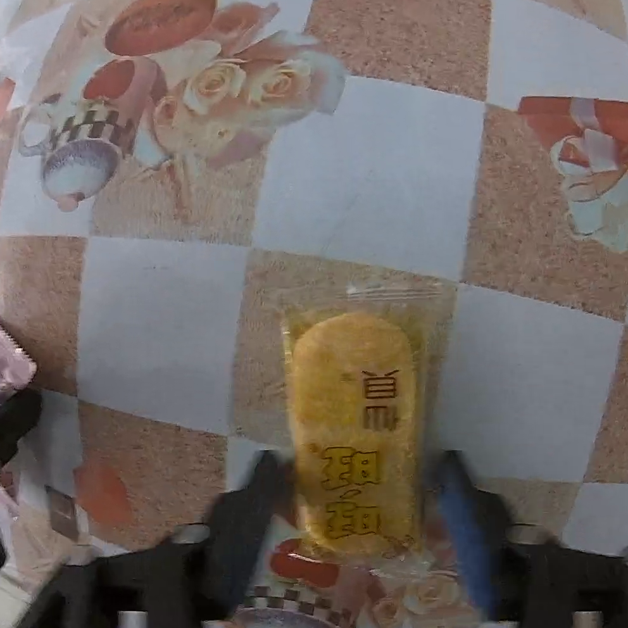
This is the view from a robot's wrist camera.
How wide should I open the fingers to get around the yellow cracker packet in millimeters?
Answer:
38
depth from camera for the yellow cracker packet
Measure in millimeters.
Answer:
107
